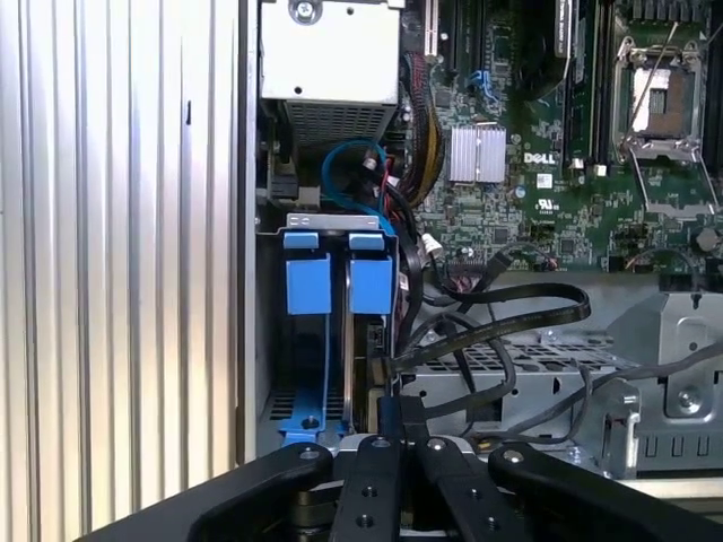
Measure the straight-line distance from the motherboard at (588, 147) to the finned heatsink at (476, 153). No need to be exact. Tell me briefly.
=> Somewhere around 8 centimeters.
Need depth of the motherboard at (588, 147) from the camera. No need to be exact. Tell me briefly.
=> Its depth is about 33 centimeters.
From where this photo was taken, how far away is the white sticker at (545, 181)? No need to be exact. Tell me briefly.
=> It's roughly 36 centimeters from the lens.
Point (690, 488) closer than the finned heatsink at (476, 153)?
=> Yes
